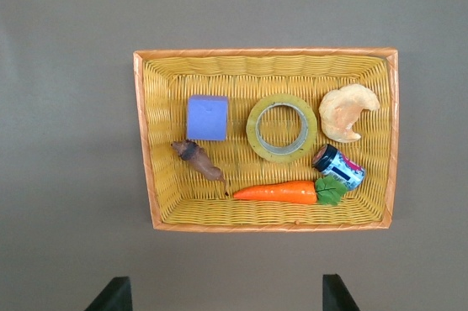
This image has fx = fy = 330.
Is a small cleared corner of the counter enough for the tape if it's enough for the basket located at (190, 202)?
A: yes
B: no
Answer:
A: yes
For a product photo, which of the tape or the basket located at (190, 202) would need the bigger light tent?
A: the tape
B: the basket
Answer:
B: the basket
